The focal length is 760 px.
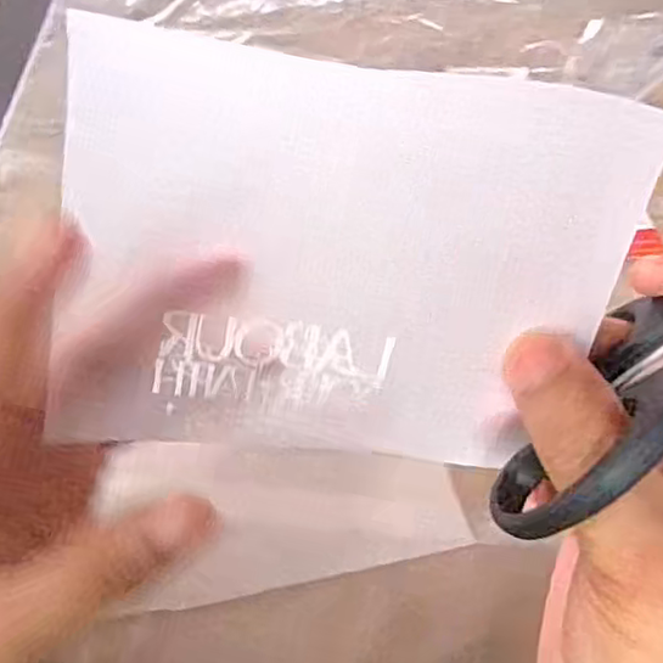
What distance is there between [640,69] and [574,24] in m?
0.060

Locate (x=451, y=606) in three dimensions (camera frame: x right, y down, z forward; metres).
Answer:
(0.051, 0.118, 0.332)

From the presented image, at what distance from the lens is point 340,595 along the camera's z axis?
1.095 feet

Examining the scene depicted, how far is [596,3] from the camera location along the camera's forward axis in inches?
22.30

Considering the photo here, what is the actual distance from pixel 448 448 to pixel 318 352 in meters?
0.048

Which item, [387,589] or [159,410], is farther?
[387,589]

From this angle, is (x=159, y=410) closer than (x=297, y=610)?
Yes

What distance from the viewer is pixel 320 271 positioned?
198 millimetres

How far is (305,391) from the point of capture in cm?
20.9

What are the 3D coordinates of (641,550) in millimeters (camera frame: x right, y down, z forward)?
(71, 50, 181)

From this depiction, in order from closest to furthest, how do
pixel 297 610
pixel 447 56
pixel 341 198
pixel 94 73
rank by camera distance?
pixel 94 73
pixel 341 198
pixel 297 610
pixel 447 56

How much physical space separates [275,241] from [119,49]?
0.059m

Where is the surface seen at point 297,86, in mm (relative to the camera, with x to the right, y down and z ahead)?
(-8, -59, 183)

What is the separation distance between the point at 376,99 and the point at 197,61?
44mm

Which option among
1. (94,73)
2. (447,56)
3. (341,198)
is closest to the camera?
(94,73)

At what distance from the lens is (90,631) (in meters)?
0.312

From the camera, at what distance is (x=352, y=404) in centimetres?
21.3

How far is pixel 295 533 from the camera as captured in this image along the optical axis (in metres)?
0.343

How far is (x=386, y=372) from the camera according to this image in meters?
0.210

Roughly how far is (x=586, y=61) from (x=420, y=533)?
35.3 centimetres

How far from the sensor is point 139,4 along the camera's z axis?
1.785ft

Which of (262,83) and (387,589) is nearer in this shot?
(262,83)

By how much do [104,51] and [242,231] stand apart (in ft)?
0.176
